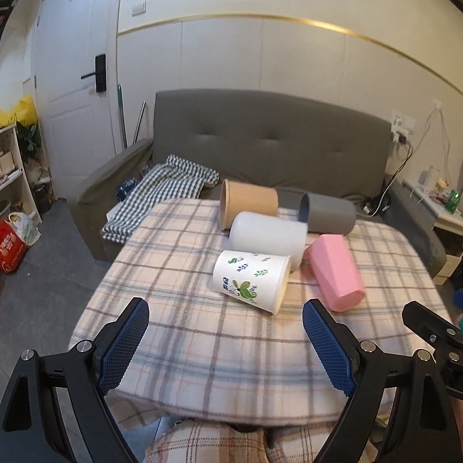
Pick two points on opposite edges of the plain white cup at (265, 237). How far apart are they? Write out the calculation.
Physical size ≈ 10.3 cm
Endpoints: (231, 227), (305, 249)
Size in pixels = √((305 - 231)² + (249 - 227)²) = 77 px
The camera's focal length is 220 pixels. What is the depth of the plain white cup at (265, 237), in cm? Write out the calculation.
Depth = focal length × physical size / size in pixels = 220 × 10.3 / 77 = 29.4 cm
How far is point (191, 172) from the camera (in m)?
0.98
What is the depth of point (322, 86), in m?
0.78
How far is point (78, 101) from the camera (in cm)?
100.1
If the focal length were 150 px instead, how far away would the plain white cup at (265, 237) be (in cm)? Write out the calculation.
Depth = focal length × physical size / size in pixels = 150 × 10.3 / 77 = 20.1 cm
